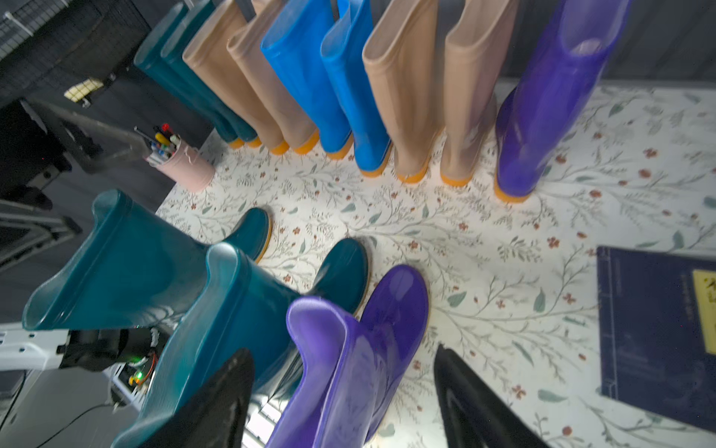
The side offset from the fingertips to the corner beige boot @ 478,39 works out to 12.2 cm right.
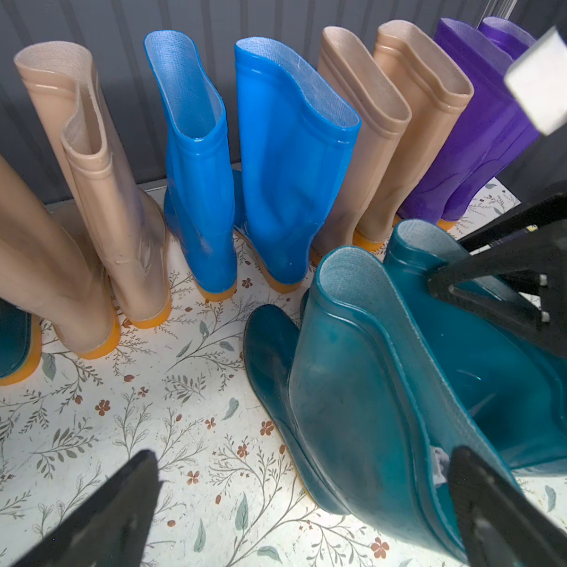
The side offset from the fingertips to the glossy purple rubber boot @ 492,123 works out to 23.2 cm right.
